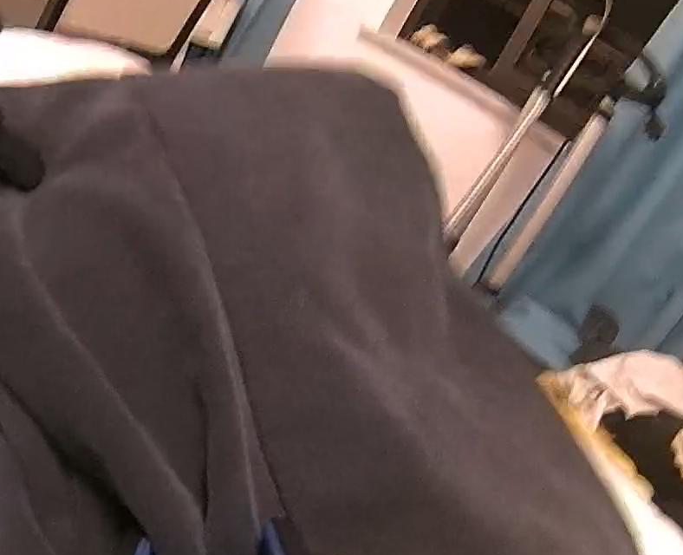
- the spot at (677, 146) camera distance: 1291 mm
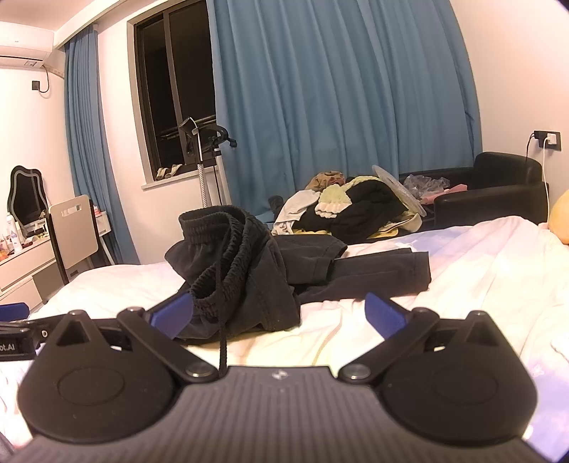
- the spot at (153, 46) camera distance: 1553 mm
